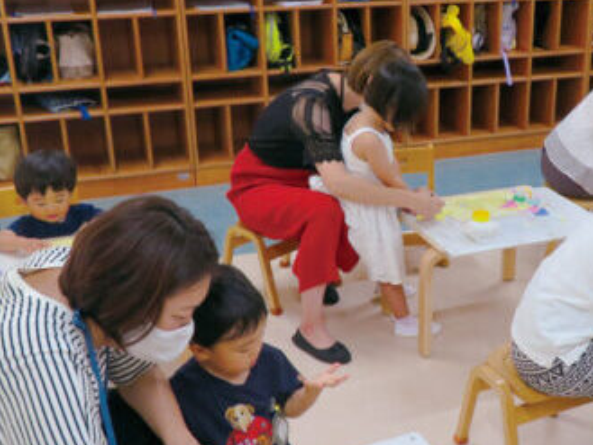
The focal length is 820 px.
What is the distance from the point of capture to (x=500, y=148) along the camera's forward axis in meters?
4.99

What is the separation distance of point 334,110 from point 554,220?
86 centimetres

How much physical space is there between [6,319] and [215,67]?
350cm

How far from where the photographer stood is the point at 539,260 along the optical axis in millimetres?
3482

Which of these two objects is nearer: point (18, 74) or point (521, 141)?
point (18, 74)

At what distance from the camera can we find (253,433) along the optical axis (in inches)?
62.6

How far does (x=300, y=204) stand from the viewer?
2.87m

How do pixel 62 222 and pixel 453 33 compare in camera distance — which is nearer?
pixel 62 222

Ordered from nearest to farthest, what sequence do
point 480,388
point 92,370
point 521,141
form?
point 92,370 < point 480,388 < point 521,141

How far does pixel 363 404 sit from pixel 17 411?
4.93 feet

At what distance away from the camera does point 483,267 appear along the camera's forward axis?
3.45m

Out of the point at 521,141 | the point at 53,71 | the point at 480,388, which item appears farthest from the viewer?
the point at 521,141

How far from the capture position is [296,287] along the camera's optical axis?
3.37 m

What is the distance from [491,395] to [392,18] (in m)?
2.81

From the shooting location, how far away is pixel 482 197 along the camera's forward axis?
3.09 meters

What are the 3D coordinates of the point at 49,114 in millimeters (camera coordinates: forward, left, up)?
(4273, 1209, 531)

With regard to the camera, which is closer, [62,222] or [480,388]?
[480,388]

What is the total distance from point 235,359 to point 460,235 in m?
1.36

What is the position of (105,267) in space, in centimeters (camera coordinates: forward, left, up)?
(121, 27, -6)

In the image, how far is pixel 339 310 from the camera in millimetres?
3164

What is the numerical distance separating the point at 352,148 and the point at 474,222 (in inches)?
19.3

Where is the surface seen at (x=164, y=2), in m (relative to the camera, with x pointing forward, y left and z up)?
(4.56, 0.69, 1.17)

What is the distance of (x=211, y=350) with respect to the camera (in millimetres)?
1553
